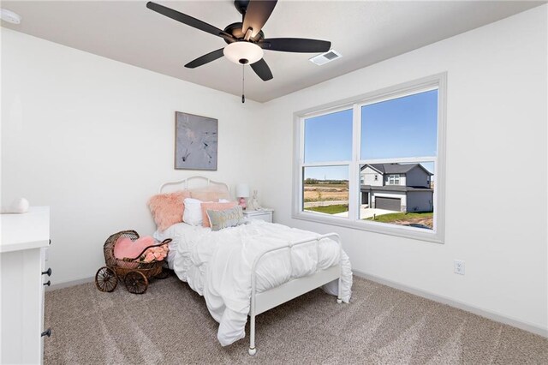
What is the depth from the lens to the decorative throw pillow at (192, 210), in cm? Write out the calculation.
Edge pixels: (192, 198), (193, 225)
True size across the view ≈ 34.2 cm
Size in the image = √((193 − 192)² + (225 − 198)²) = 27 px
Focal length ≈ 250 px
Depth = focal length × true size ÷ size in the image = 250 × 34.2 ÷ 27 = 316.7 cm
